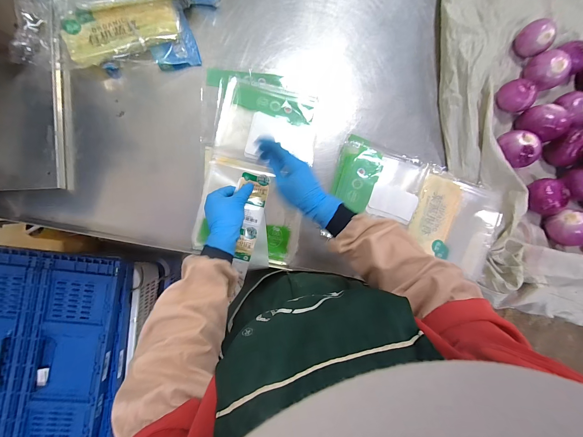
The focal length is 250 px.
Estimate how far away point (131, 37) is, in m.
0.49
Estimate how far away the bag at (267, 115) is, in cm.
55.3
